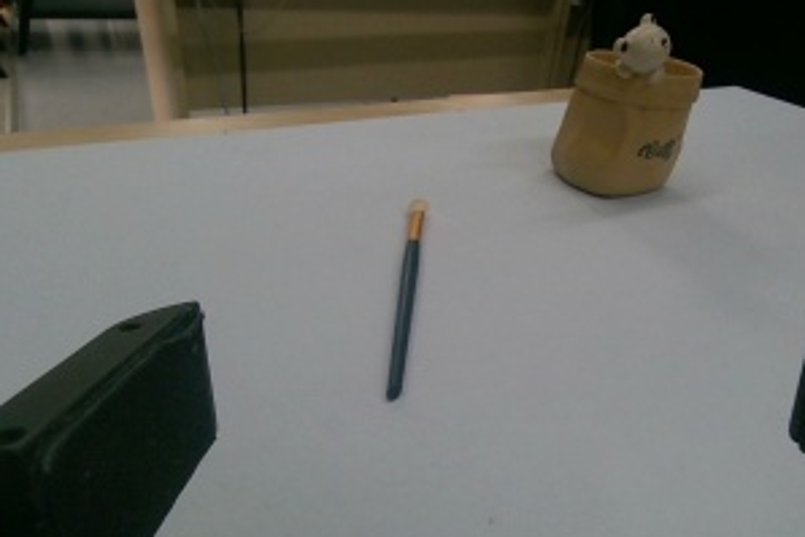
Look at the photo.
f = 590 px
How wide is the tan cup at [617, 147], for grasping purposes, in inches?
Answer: 3.1 in or so.
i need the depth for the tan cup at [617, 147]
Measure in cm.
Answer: Depth: 35.9 cm.
